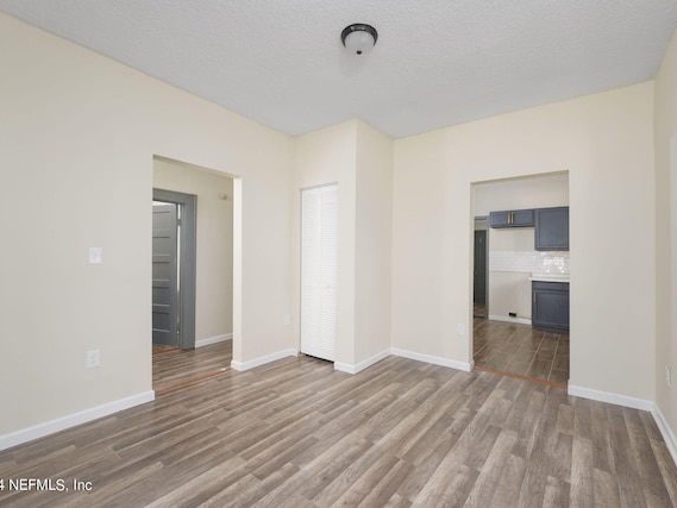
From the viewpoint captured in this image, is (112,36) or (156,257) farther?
(156,257)

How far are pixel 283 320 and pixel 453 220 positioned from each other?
2.43 meters

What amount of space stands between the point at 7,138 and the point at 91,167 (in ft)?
1.48

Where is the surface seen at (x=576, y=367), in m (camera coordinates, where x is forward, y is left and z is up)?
(2.88, -2.22, -1.06)

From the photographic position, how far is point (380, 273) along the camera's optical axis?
390 cm

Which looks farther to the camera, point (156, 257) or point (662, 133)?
point (156, 257)

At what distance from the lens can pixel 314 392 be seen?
2957 millimetres

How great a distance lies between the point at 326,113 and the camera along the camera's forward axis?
3403 mm

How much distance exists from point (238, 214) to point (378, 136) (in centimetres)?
195

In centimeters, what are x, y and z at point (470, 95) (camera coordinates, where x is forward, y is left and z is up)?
(295, -126, 150)

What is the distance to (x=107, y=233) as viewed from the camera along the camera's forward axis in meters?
2.51

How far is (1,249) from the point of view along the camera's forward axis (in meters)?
2.05

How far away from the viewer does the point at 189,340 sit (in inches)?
171

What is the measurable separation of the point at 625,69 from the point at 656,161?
2.57 ft

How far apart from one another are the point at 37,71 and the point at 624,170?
15.3ft

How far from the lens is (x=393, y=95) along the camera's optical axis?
118 inches

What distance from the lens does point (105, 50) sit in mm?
2405

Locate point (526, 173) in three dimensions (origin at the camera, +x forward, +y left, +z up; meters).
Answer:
(3.19, -1.94, 0.83)

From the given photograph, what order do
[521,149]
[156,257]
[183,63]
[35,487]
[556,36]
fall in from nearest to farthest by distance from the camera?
1. [35,487]
2. [556,36]
3. [183,63]
4. [521,149]
5. [156,257]

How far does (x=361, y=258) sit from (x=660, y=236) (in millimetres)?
2543

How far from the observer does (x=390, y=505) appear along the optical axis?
5.26ft

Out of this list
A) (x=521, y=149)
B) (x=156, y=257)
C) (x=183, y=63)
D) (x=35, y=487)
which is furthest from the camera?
(x=156, y=257)
